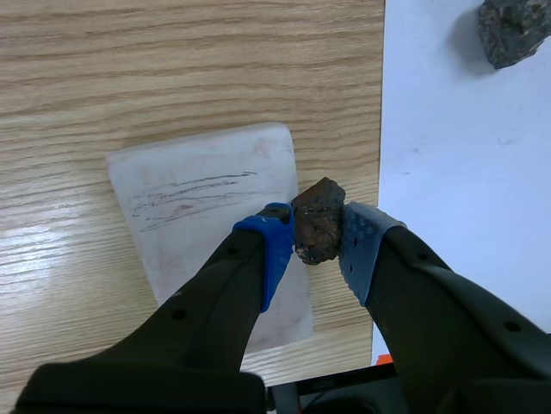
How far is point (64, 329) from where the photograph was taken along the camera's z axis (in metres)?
0.153

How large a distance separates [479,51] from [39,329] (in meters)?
0.213

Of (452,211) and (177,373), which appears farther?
(452,211)

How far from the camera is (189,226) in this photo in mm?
123

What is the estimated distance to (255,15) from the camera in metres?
0.106

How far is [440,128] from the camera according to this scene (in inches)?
5.13

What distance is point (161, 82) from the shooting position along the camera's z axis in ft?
0.366

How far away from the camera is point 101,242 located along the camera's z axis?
0.445 feet

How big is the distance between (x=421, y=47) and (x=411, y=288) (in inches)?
3.22

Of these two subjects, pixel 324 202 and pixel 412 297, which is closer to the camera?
pixel 412 297

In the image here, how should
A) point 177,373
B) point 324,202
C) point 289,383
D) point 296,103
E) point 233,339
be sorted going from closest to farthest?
point 177,373 → point 233,339 → point 296,103 → point 324,202 → point 289,383

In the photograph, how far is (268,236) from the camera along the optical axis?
11.8 centimetres

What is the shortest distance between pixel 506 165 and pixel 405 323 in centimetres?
8.7

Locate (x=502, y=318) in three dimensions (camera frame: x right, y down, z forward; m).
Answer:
(0.051, 0.024, 0.076)

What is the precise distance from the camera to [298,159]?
0.130 m

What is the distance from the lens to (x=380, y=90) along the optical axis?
0.122 metres

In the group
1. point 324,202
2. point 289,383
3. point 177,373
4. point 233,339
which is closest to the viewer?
point 177,373

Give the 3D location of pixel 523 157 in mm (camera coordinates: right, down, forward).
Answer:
(103, -23, 140)

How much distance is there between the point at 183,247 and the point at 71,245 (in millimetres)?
48

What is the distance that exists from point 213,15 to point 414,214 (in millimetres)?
110

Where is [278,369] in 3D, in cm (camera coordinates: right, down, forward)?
(0.0, 8.5, 18.4)

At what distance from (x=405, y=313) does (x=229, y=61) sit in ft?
0.322

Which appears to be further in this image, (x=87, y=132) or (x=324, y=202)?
(x=324, y=202)
